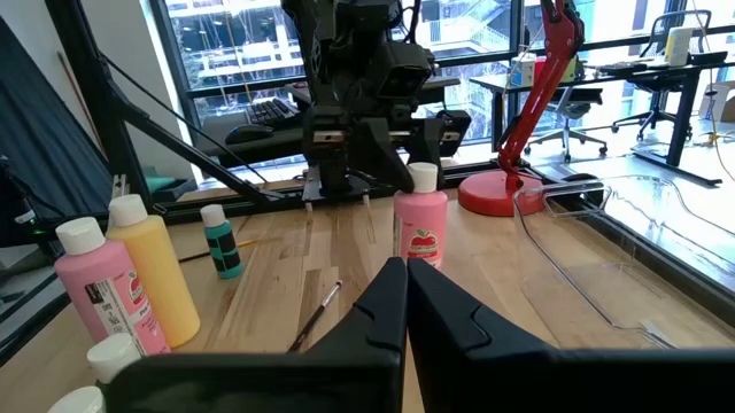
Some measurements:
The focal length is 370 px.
**To bring the pink paint bottle at 419,207 horizontally closer to the yellow bottle at 139,230, is moving it rightward in the image the wrong way?**
yes

**With a horizontal ruler's zero at the left edge of the photo, which has the smaller reading, the pink paint bottle at 419,207 or the yellow bottle at 139,230?**
the yellow bottle

